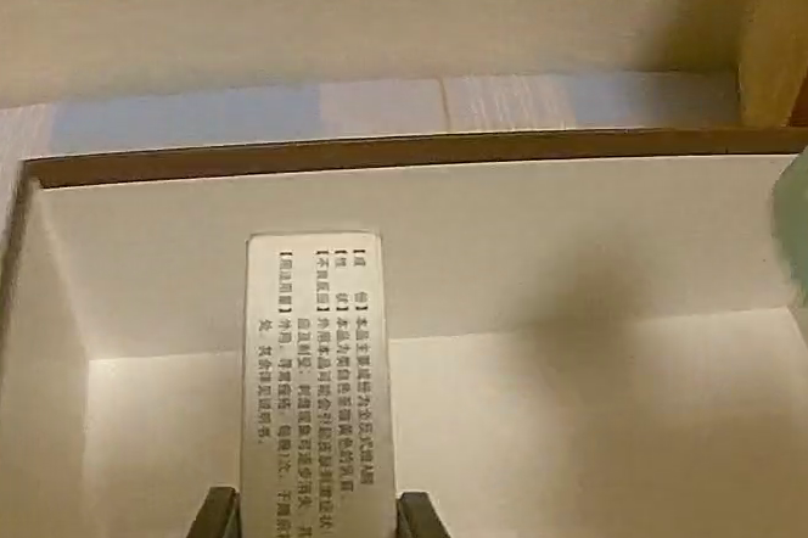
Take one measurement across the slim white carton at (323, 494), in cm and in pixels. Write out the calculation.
Physical size ≈ 2.3 cm
Edge pixels: (241, 494), (396, 494)
Size in pixels = 396 - 241 = 155 px
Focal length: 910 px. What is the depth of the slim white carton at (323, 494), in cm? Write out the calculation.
Distance = focal length · physical size / size in pixels = 910 · 2.3 / 155 = 13.5 cm
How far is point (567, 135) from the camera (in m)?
0.312
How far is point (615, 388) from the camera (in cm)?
37.7
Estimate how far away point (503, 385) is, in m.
0.379
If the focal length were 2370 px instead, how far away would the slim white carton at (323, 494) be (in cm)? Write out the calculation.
Distance = focal length · physical size / size in pixels = 2370 · 2.3 / 155 = 35.2 cm
